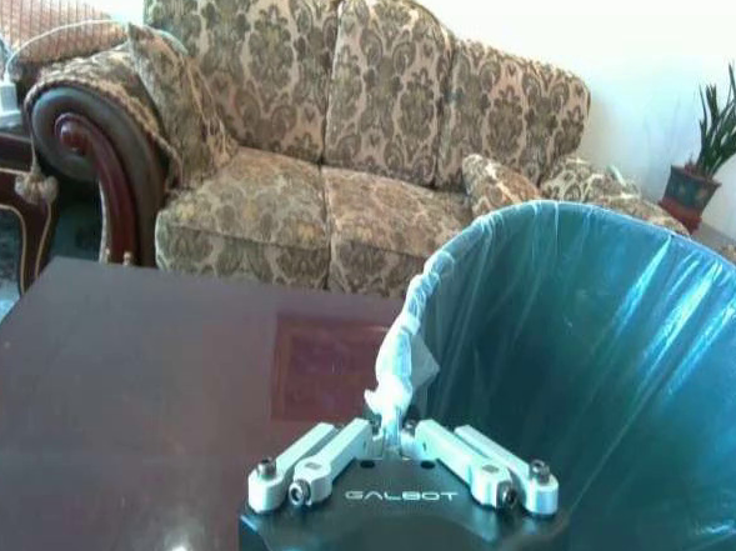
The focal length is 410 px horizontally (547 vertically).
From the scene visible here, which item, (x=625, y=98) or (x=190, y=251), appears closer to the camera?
(x=190, y=251)

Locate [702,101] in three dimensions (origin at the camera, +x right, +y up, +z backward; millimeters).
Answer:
(2022, 786, -2445)

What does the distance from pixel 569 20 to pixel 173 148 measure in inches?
79.82

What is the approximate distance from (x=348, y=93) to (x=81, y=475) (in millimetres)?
1508

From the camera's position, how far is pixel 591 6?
214.9cm

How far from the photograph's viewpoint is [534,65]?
194.7cm

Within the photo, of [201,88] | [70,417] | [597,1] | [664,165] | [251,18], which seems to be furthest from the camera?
[664,165]

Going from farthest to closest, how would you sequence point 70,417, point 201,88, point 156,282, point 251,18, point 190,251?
point 251,18 > point 201,88 > point 190,251 > point 156,282 > point 70,417

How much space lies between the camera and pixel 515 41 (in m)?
2.145

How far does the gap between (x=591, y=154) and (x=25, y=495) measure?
8.939 ft

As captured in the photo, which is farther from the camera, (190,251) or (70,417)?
(190,251)

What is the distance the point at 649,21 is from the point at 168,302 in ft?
8.664

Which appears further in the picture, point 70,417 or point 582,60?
point 582,60

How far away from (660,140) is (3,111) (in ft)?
10.381

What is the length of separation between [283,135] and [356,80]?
0.366 metres

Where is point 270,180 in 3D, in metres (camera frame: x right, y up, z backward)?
(-0.355, 0.259, -1.476)

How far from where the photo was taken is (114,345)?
0.691m

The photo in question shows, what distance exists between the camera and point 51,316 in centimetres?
70.5

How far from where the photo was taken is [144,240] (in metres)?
1.253

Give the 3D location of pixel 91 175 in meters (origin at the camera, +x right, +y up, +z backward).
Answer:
(-0.798, 0.216, -1.165)

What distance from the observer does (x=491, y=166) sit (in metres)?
1.790

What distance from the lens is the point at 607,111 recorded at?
2.369 metres

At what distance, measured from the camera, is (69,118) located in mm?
1092
